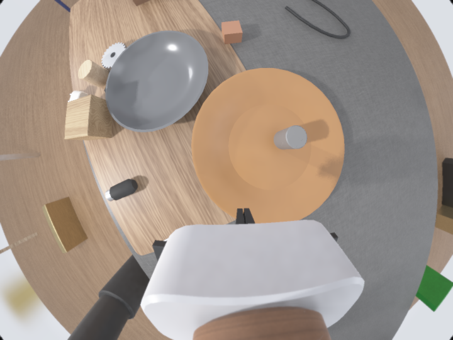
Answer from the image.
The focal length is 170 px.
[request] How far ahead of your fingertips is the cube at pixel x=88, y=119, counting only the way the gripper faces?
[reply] ~2.2in
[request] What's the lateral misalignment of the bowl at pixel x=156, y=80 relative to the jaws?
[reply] Left: 4.3in
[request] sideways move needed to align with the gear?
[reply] Left: 7.4in
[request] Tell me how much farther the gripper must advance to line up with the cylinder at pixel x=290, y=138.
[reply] ~1.9in
